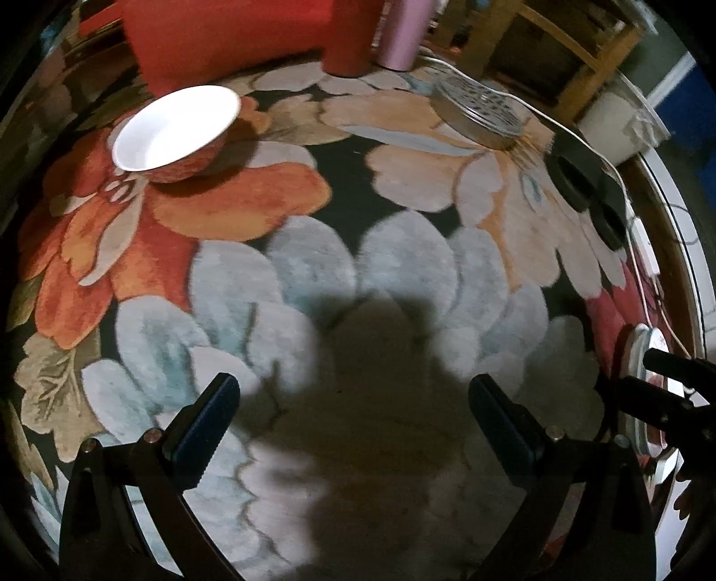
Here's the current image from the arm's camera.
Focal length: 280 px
<question>Depth order question: does the surface at (473, 193) come after the surface at (415, 368) going away from the camera? (Y/N)</question>
<answer>Y</answer>
<question>Order the surface at (323, 396) and the surface at (487, 164) by distance to the camera: which is closest?</question>
<answer>surface at (323, 396)</answer>
<question>please estimate depth for the surface at (175, 223)
Report lengths in cm. Roughly is fine. Digits only.</question>
<answer>18</answer>
<question>Camera distance of the surface at (461, 497)? Report lengths in cm. Roughly is fine. Digits only.</question>
<answer>16</answer>
<question>I'd like the distance from the camera to the surface at (364, 174). Report lengths in cm. Roughly is fine. Digits only.</question>
<answer>23</answer>
<question>Based on this photo, what's the distance between the surface at (487, 164) and the surface at (175, 223)? Report lengths in cm. Roughly is fine. Digits only.</question>
<answer>33</answer>
